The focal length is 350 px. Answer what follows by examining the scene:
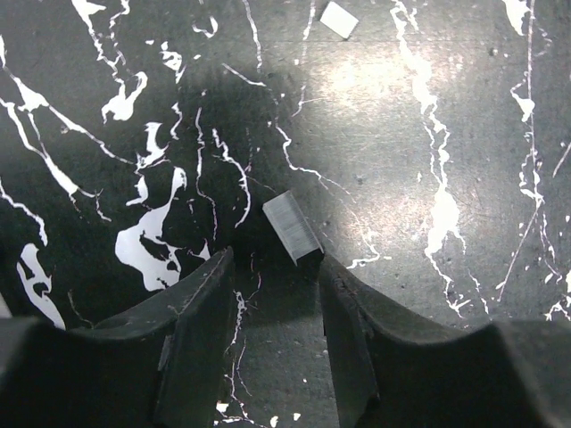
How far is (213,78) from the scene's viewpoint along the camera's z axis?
5.15 inches

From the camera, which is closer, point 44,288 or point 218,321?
point 218,321

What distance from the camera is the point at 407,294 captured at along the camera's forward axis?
0.514ft

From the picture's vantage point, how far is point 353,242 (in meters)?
0.149

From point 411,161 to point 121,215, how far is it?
0.121 m

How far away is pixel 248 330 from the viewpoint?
161mm

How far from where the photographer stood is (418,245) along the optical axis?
150 mm

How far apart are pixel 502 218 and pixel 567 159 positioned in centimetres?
3.3

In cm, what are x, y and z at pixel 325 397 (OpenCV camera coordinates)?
(2.3, 9.0, 17.2)

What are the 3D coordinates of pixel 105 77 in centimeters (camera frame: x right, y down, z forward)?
(-6.5, -5.2, 13.0)

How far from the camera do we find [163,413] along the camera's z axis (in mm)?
71

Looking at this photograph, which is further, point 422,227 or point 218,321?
point 422,227

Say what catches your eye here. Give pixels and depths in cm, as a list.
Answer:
- short grey staple strip (293,227): 14.7 cm
- small pale scrap (339,20): 12.5 cm

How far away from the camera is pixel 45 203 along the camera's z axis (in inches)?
5.66

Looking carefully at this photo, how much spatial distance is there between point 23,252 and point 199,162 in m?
0.088

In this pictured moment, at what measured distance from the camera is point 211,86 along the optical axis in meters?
0.131

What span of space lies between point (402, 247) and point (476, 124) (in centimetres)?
5.7
